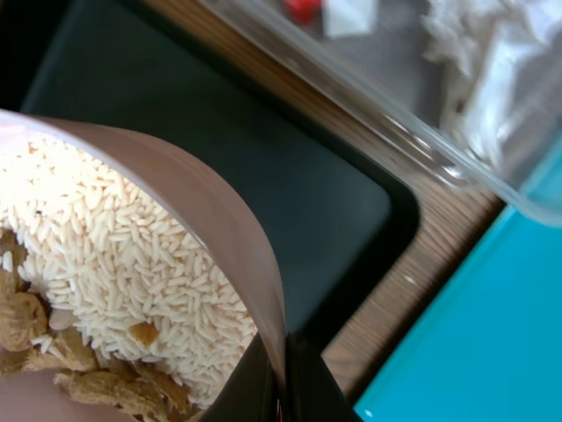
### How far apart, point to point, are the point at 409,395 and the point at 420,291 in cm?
8 centimeters

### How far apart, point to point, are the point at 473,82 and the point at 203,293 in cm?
15 centimeters

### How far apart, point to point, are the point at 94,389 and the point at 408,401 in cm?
24 centimeters

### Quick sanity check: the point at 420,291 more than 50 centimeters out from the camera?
no

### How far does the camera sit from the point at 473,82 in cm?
18 centimeters

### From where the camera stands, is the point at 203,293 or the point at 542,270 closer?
the point at 203,293

